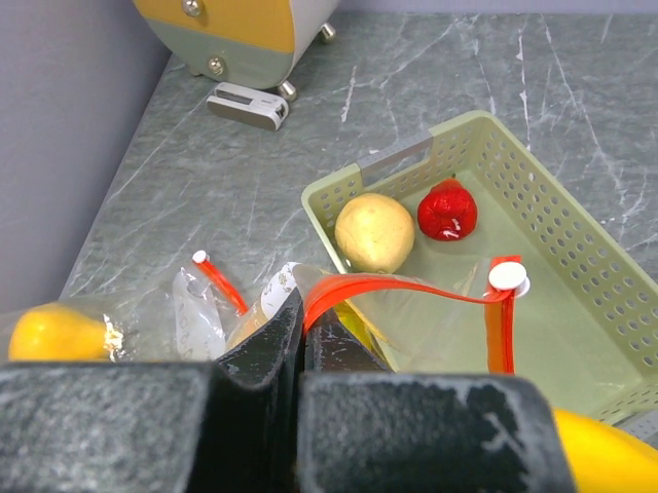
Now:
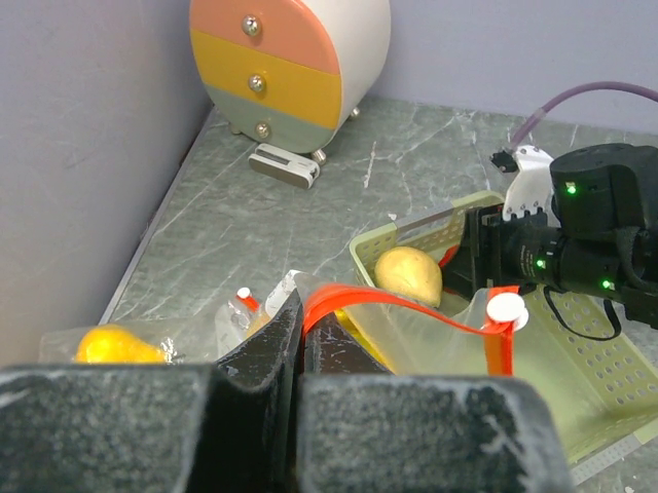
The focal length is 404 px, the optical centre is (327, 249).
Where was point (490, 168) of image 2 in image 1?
[496, 83]
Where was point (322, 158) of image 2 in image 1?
[290, 92]
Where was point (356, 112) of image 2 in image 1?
[331, 33]
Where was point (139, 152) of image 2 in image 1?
[77, 107]
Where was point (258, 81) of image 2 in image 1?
[193, 3]
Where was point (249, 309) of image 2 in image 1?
[205, 276]
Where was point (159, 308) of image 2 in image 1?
[115, 280]
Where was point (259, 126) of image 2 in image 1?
[211, 61]
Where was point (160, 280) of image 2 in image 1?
[116, 249]
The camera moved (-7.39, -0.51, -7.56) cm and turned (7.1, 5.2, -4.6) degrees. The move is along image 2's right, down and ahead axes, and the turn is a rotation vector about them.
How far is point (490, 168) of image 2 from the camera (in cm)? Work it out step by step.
Match in image 1: (496, 83)
Lens distortion: small
Without the rotation = (496, 83) rotated by (-7.1, -5.2, 4.6) degrees = (459, 155)
Shift in x = 459 - 490 = -31 px
Pixels from centre = 459 - 327 = 132 px
Depth = (focal length * move right - pixels from centre * move ahead) / shift = (404 * (-7.39) - 132 * (-7.56)) / (-31) = (-2985.56 - (-997.92)) / (-31) = -1987.64 / (-31) = 64.1 cm
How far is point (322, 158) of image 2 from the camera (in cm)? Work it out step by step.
Match in image 1: (290, 92)
Lens distortion: small
Without the rotation = (290, 92) rotated by (-7.1, -5.2, 4.6) degrees = (265, 142)
Shift in x = 265 - 322 = -57 px
Pixels from centre = 265 - 327 = -62 px
Depth = (focal length * move right - pixels from centre * move ahead) / shift = (404 * (-7.39) - (-62) * (-7.56)) / (-57) = (-2985.56 - 468.72) / (-57) = -3454.28 / (-57) = 60.6 cm
